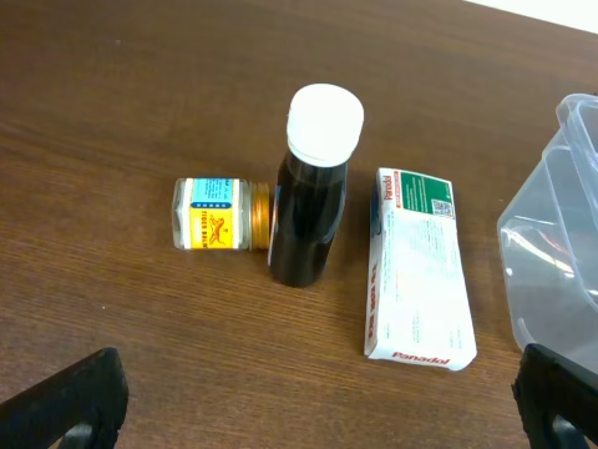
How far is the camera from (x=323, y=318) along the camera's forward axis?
22.6cm

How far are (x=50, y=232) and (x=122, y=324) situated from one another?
0.075m

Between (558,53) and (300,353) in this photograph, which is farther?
(558,53)

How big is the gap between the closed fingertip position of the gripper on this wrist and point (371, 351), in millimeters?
118

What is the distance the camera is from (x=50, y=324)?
0.678 feet

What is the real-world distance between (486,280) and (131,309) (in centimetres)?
21.3

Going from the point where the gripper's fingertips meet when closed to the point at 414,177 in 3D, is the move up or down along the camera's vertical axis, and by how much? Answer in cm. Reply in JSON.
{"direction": "up", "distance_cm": 6.5}

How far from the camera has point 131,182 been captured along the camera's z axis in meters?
0.267

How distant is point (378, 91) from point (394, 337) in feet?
0.809

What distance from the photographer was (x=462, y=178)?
0.311 metres

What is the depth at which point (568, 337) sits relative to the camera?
20.2 cm

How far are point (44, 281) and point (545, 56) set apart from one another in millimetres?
539

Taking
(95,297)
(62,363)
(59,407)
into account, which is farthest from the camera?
(95,297)

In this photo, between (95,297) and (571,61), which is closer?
(95,297)

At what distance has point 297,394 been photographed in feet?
0.656

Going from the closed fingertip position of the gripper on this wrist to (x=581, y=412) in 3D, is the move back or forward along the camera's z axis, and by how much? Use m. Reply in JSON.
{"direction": "back", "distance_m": 0.026}

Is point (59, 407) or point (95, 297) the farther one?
point (95, 297)

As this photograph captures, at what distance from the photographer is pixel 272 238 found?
218 mm

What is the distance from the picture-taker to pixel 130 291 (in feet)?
0.730

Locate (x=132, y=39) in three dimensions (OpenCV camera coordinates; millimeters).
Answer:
(-146, -163, 365)

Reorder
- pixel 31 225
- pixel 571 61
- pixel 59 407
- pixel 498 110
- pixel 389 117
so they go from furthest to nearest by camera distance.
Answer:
pixel 571 61, pixel 498 110, pixel 389 117, pixel 31 225, pixel 59 407

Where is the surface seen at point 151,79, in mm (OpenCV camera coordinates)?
(-119, -117, 334)

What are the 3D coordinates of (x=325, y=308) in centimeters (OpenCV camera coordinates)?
(1.6, 4.8, 23.0)

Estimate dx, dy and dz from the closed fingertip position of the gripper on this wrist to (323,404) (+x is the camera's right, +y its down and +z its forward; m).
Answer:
(0.007, 0.055, 0.103)

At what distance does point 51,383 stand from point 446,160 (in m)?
0.307

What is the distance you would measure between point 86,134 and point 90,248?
0.320 feet

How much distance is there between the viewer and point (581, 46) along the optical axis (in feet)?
1.619
